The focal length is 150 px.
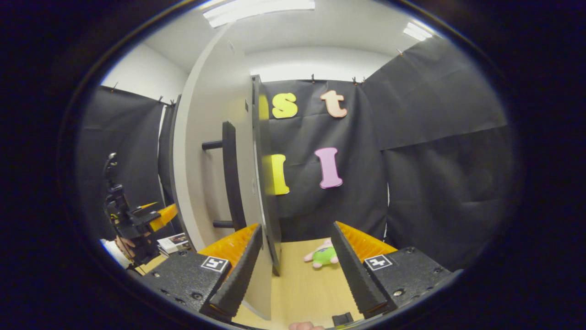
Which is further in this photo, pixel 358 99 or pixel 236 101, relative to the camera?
pixel 358 99

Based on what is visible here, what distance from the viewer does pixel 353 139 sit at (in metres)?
0.94

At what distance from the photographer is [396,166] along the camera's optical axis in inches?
31.76

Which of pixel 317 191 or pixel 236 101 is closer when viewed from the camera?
pixel 236 101

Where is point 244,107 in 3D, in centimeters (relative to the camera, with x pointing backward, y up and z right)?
(-33.5, 18.1, -12.9)

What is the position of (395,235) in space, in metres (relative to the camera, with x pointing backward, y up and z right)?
(-0.795, -0.568, 0.764)

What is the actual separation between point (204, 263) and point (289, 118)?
101.3 cm

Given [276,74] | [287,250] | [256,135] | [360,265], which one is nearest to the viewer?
[360,265]

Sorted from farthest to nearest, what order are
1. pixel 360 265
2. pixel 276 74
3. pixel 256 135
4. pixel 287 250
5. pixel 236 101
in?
pixel 276 74
pixel 287 250
pixel 256 135
pixel 236 101
pixel 360 265

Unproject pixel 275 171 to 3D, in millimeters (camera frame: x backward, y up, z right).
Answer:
(-953, -20, -121)

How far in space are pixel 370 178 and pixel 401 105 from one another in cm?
60.2

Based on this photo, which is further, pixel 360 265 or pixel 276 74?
pixel 276 74

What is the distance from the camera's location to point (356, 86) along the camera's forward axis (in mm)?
964

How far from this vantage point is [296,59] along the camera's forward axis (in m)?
1.00

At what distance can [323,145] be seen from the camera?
0.96 meters

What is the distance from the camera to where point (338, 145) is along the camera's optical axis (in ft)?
3.09

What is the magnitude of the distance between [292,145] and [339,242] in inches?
35.25

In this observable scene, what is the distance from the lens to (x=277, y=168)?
0.95 m

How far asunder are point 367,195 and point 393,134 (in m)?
0.50

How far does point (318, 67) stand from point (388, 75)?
0.64 metres

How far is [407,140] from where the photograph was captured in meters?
0.68

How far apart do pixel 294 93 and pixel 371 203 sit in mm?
1068

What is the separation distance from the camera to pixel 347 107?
959mm
